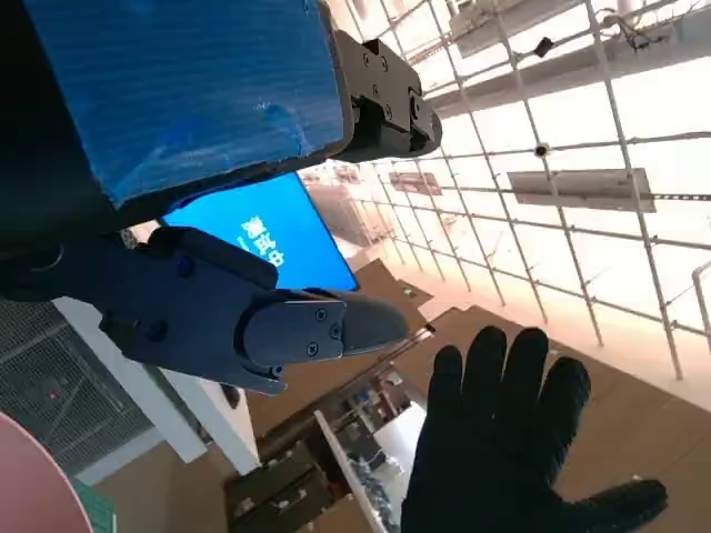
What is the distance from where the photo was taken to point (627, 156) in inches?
104.20

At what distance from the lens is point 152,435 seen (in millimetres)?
968
